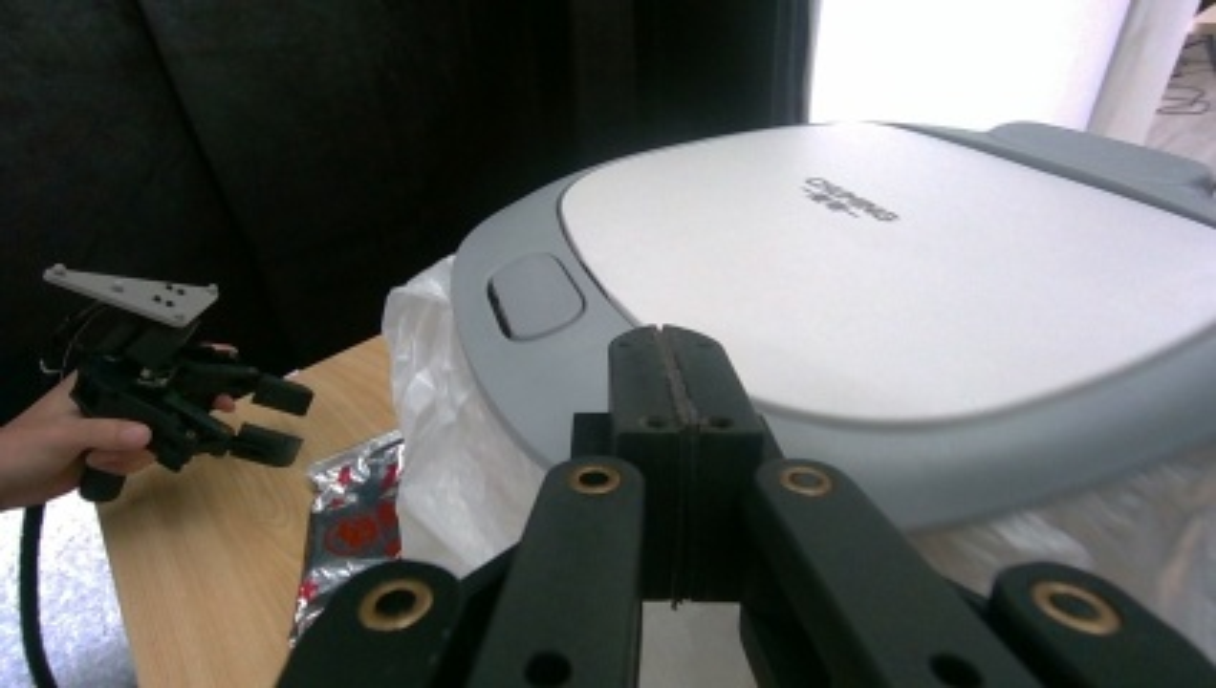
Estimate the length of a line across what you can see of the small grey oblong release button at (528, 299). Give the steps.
Physical size ≈ 2.1 cm
Opposite edges: (498, 314), (570, 279)
Apparent size = √((570 − 498)² + (314 − 279)²) = 80 px
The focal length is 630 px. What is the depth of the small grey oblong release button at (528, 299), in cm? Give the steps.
Distance from the camera = focal length × physical size ÷ apparent size = 630 × 2.1 ÷ 80 = 16.5 cm
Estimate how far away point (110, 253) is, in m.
1.054
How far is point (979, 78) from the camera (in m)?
1.490
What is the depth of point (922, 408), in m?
0.112
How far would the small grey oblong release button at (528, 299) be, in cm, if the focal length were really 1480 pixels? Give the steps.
Distance from the camera = focal length × physical size ÷ apparent size = 1480 × 2.1 ÷ 80 = 38.9 cm
